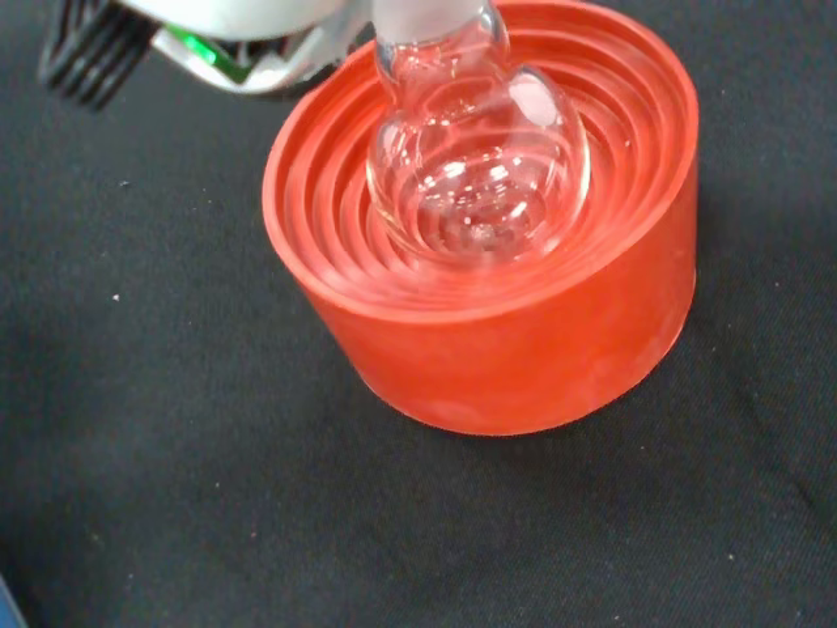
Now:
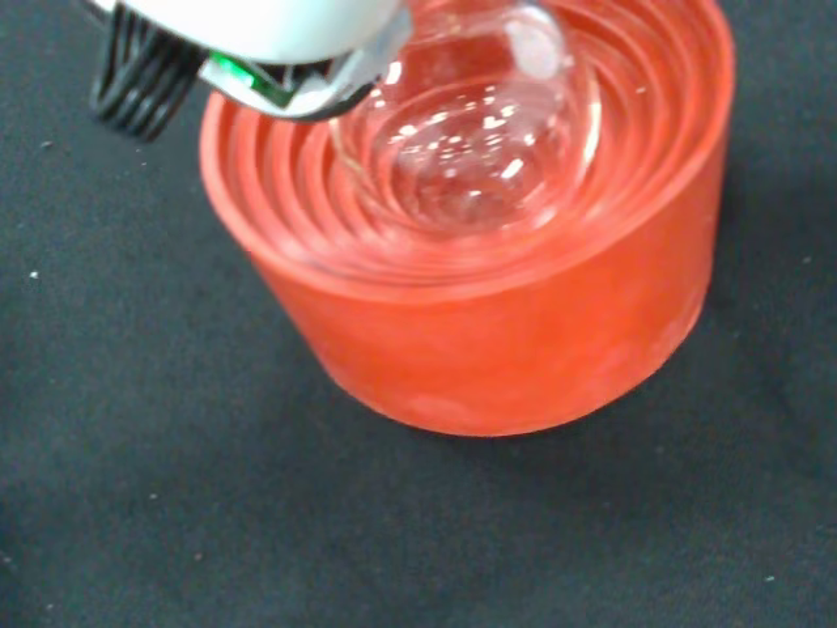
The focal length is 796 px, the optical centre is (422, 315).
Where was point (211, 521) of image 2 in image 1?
[264, 505]
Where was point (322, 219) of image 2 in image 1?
[359, 253]
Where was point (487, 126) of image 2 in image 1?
[495, 177]
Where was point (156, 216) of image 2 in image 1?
[219, 247]
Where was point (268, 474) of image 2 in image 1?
[312, 466]
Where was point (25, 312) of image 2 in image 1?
[109, 329]
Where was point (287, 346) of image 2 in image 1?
[328, 358]
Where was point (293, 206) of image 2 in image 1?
[333, 242]
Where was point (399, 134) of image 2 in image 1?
[422, 184]
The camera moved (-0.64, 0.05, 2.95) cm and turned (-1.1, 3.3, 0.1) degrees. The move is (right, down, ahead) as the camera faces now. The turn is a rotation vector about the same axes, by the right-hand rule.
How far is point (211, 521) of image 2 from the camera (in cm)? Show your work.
Same point in image 1: (264, 505)
Lens distortion: small
Without the rotation = (264, 505) rotated by (1.1, -3.3, -0.1) degrees = (217, 492)
Shift in y = 492 − 521 = -29 px
Pixels from centre = 492 − 315 = 177 px
Depth = (focal length × move down − pixels from centre × move ahead) / shift = (796 × 0.05 − 177 × 2.95) / (-29) = (39.8 − 522.15) / (-29) = -482.35 / (-29) = 16.6 cm
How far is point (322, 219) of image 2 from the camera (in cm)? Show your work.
Same point in image 1: (359, 253)
Lens distortion: small
Without the rotation = (359, 253) rotated by (1.1, -3.3, -0.1) degrees = (312, 237)
Shift in y = 237 − 219 = 18 px
Pixels from centre = 237 − 315 = -78 px
Depth = (focal length × move down − pixels from centre × move ahead) / shift = (796 × 0.05 − (-78) × 2.95) / 18 = (39.8 − (-230.1)) / 18 = 269.9 / 18 = 15.0 cm
